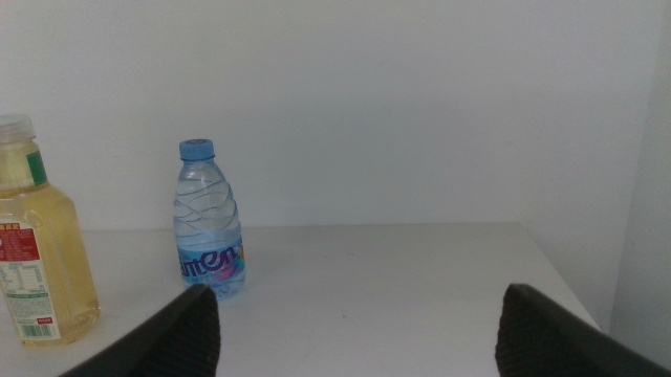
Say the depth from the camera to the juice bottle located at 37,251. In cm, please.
38.7 centimetres
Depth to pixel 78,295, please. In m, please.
0.428 metres
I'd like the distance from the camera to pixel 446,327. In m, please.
0.433 metres
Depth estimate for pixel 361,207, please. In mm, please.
655 millimetres
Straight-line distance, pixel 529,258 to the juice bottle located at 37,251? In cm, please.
50.0 centimetres
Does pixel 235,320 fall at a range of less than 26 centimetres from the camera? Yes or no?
No
